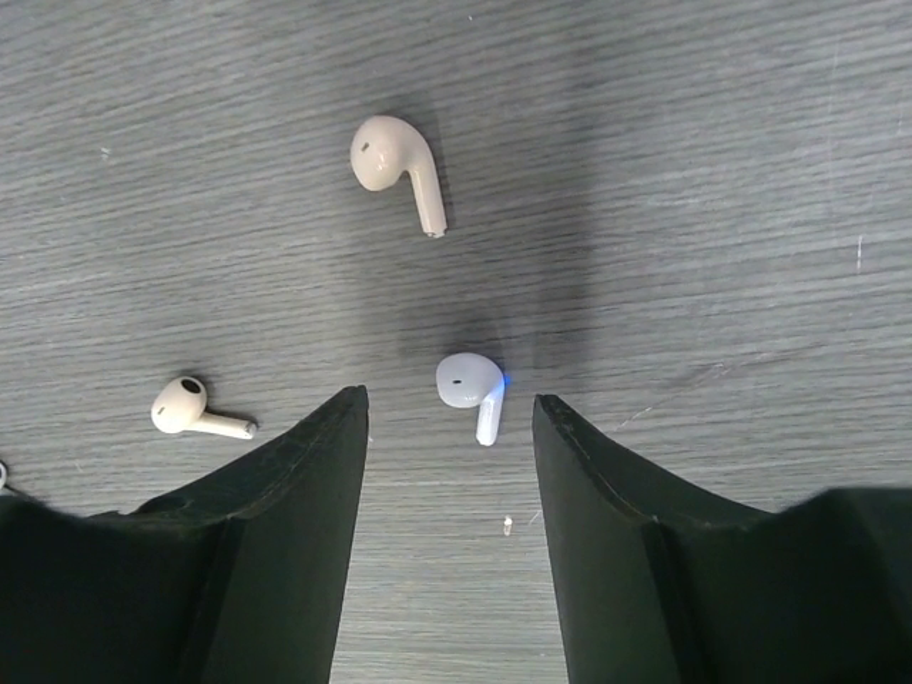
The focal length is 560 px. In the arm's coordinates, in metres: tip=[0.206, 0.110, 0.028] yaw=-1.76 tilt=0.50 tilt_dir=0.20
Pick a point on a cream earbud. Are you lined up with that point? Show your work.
Cream earbud: pixel (178, 409)
Where the gripper would land: (450, 402)
Offset right in the picture ≈ -0.084 m
Offset up in the picture ≈ -0.012 m
Picture right, in the arm's axes = (cos(yaw), sin(yaw)) = (cos(-1.76), sin(-1.76)) = (-0.188, -0.982)
Picture up, in the arm's axes = (-sin(yaw), cos(yaw)) = (0.982, -0.188)
Move = offset right × picture right + offset up × picture up = -0.084 × (-0.188, -0.982) + (-0.012) × (0.982, -0.188) = (0.004, 0.085) m
Goal = tip + move = (0.206, 0.110) + (0.004, 0.085) = (0.210, 0.195) m
Length of the move = √(0.004² + 0.085²) = 0.085 m
Lined up (within 0.02 m)? 0.085 ≥ 0.02, so no
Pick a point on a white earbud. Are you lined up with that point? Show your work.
White earbud: pixel (388, 146)
Where the gripper would land: (450, 402)
Offset right in the picture ≈ -0.014 m
Offset up in the picture ≈ 0.067 m
Picture right, in the arm's axes = (cos(yaw), sin(yaw)) = (cos(-1.76), sin(-1.76)) = (-0.188, -0.982)
Picture up, in the arm's axes = (-sin(yaw), cos(yaw)) = (0.982, -0.188)
Move = offset right × picture right + offset up × picture up = -0.014 × (-0.188, -0.982) + 0.067 × (0.982, -0.188) = (0.068, 0.001) m
Goal = tip + move = (0.206, 0.110) + (0.068, 0.001) = (0.274, 0.111) m
Length of the move = √(0.068² + 0.001²) = 0.068 m
Lined up (within 0.02 m)? 0.068 ≥ 0.02, so no
